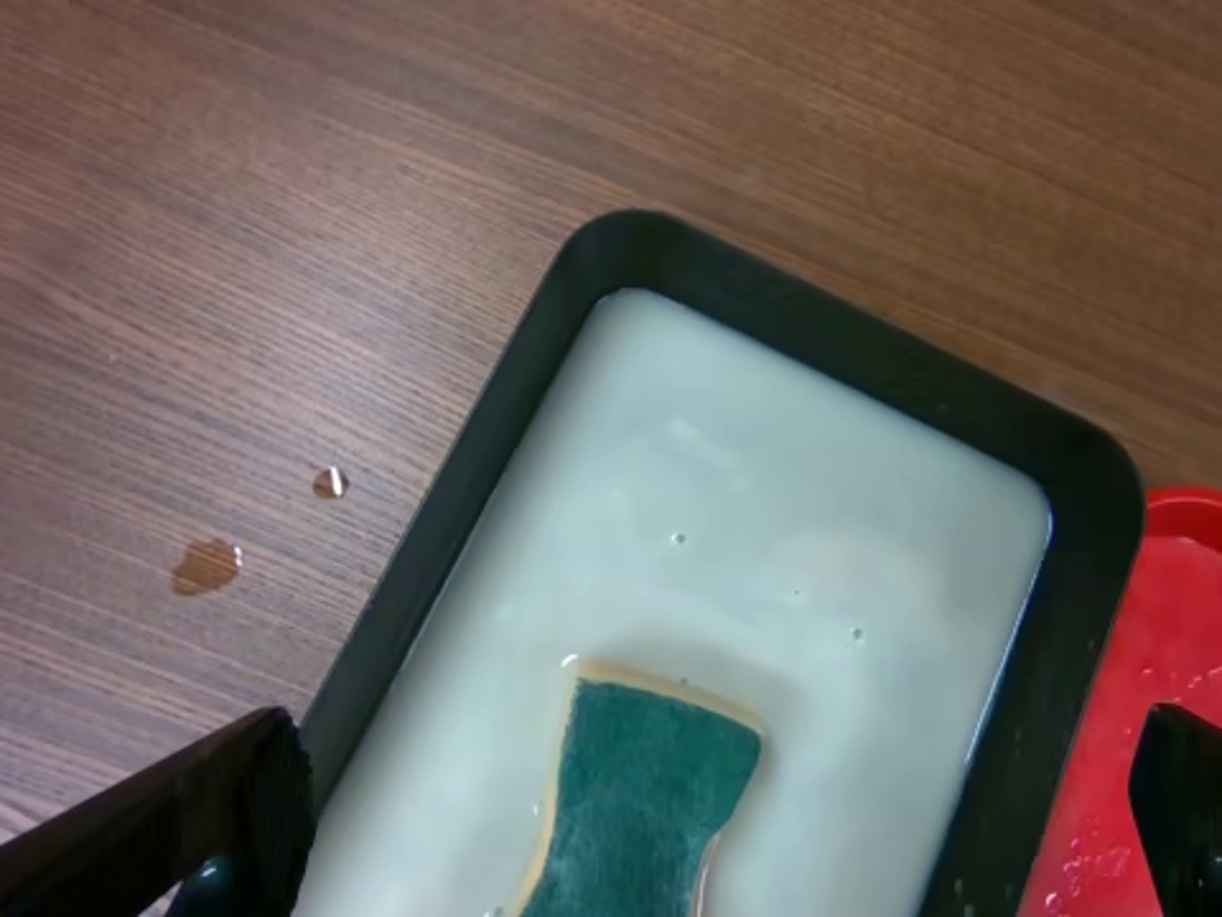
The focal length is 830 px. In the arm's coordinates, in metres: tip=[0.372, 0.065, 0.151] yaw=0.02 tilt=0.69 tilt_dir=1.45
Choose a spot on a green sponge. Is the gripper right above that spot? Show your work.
Green sponge: pixel (660, 750)
Spot straight below the gripper: (655, 688)
Error right in the picture ≈ 0.002 m
Error up in the picture ≈ -0.017 m
Picture right, in the arm's axes = (cos(yaw), sin(yaw)) = (cos(0.02), sin(0.02)) = (1.000, 0.020)
Picture up, in the arm's axes = (-sin(yaw), cos(yaw)) = (-0.020, 1.000)
Move = error right × picture right + error up × picture up = 0.002 × (1.000, 0.020) + (-0.017) × (-0.020, 1.000) = (0.002, -0.017) m
Target = tip + move = (0.372, 0.065) + (0.002, -0.017) = (0.374, 0.048) m
Length of the move = √(0.002² + (-0.017)²) = 0.017 m
Lined up (within 0.02 m)? 0.017 < 0.02, so yes
